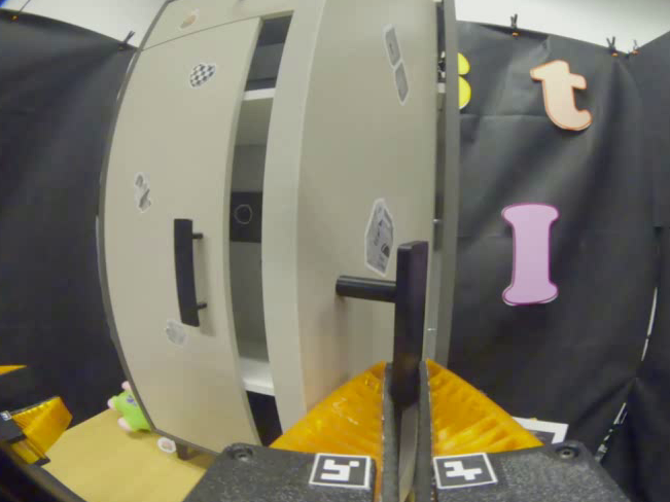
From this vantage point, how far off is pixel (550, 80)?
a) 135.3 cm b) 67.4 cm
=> b
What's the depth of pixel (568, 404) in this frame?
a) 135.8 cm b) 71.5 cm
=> b
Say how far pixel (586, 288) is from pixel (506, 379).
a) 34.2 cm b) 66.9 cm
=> a
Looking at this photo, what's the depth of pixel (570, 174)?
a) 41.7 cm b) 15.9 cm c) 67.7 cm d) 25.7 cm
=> c
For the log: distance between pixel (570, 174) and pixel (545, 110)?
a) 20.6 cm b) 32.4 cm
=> a
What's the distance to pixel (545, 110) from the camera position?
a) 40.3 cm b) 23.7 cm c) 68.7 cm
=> c
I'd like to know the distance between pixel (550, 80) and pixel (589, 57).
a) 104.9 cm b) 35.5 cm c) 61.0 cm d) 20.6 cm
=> d
